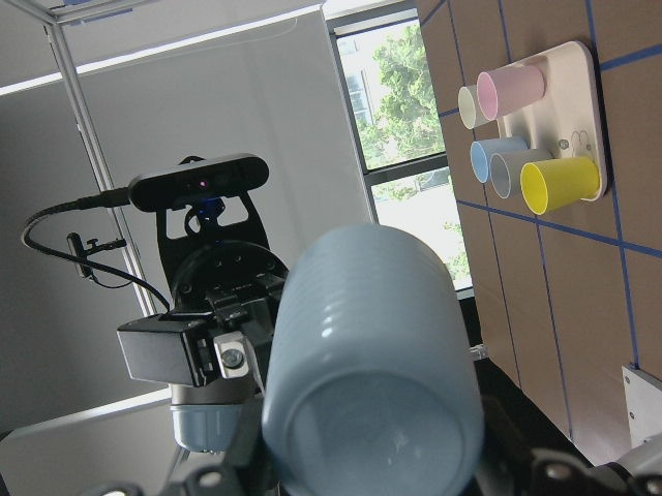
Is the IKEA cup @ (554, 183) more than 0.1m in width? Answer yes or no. No.
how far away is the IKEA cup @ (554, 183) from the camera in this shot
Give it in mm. 650mm.
